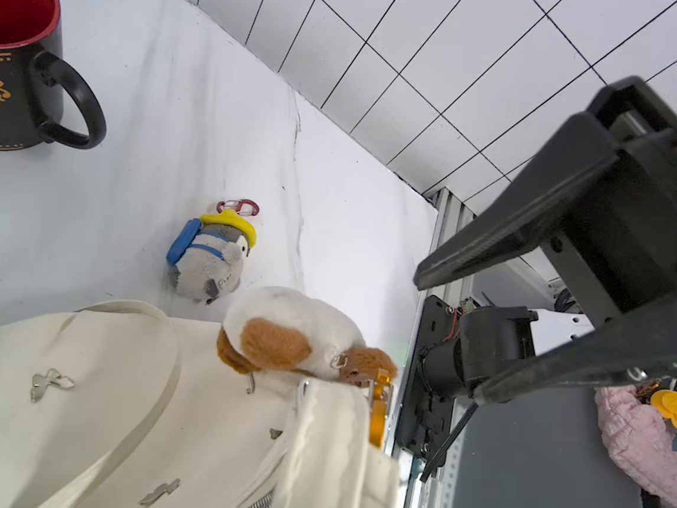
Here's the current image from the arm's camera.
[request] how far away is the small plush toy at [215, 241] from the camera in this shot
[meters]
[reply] It's 0.354 meters away.
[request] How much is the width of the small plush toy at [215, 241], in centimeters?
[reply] 6.5 centimeters
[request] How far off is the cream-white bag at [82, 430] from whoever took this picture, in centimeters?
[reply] Approximately 26.9 centimeters.
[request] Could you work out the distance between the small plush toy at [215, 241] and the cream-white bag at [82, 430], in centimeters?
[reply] Roughly 16.6 centimeters in a straight line.
